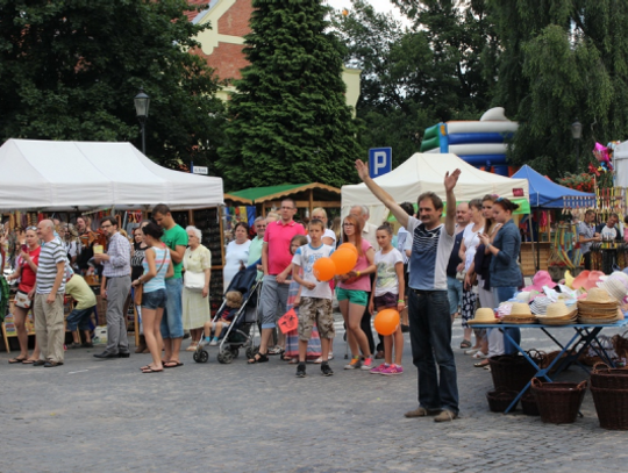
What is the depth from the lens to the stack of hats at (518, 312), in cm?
747.7
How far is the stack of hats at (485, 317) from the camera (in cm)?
754.7
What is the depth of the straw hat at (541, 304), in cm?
757.4
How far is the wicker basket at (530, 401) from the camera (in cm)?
732.8
